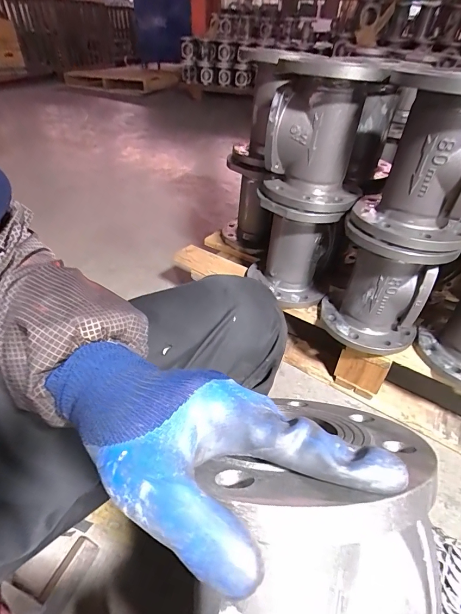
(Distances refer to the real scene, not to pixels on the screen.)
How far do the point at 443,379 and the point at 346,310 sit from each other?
21.1 centimetres

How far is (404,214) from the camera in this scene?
0.546 meters

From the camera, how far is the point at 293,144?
0.609 m

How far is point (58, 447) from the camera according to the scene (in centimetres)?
29.4

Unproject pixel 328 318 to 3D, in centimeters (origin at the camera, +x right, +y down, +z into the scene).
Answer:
(20.5, 2.3, 71.7)

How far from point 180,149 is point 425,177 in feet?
5.911

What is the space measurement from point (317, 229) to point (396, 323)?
24.1 cm

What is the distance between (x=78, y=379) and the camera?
209 millimetres

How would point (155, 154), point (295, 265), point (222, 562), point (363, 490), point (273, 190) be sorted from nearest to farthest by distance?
point (222, 562), point (363, 490), point (273, 190), point (295, 265), point (155, 154)

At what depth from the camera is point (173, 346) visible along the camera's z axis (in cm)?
29.0

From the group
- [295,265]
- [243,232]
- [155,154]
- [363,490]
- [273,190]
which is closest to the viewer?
[363,490]

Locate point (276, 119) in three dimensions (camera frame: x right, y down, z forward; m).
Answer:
(0.078, -0.315, 0.576)

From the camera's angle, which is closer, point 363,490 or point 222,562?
point 222,562

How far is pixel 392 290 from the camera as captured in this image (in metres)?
0.615

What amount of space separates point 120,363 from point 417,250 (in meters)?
0.481

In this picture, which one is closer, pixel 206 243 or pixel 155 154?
pixel 206 243

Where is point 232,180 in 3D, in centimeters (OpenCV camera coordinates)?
(1.3, -65.8, 178.6)

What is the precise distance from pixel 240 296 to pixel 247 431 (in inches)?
5.79

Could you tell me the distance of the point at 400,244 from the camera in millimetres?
526

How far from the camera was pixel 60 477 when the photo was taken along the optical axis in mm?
291

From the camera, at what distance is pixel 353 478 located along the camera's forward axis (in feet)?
0.518

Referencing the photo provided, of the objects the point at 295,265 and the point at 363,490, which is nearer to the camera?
the point at 363,490

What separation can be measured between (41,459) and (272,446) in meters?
0.225
